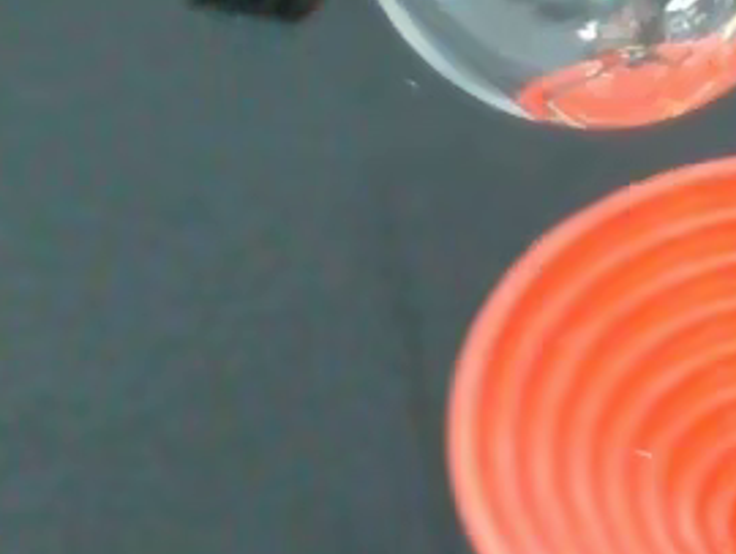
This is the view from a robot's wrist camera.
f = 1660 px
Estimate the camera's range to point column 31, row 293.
0.352 m
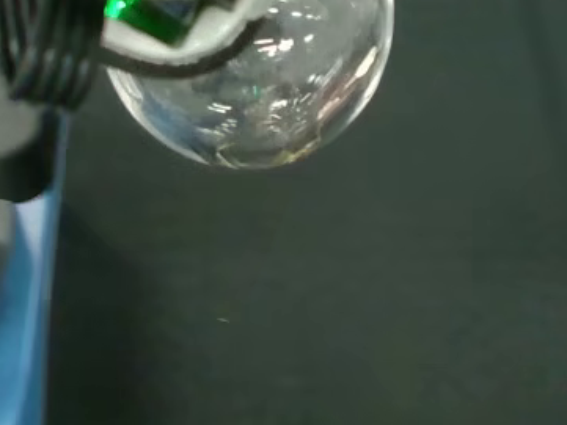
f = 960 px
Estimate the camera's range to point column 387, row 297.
0.350 m
